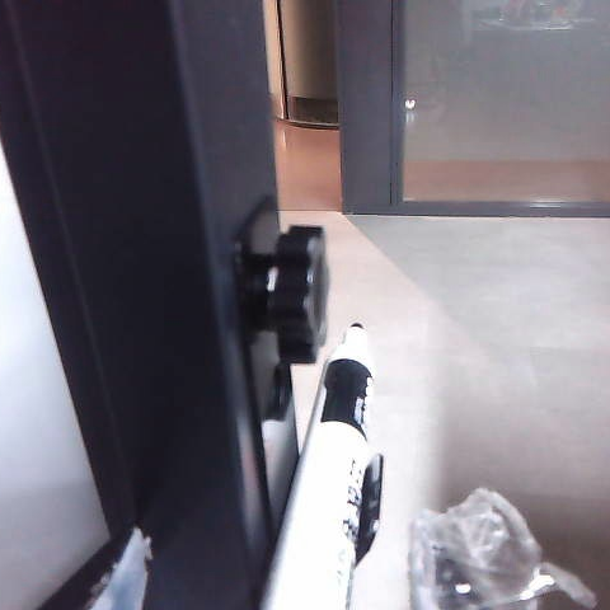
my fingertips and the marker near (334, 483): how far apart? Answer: 0.020 m
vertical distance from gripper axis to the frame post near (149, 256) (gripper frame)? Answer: up 0.047 m
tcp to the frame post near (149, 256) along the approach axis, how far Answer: 0.007 m
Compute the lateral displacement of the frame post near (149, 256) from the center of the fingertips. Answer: left 0.016 m
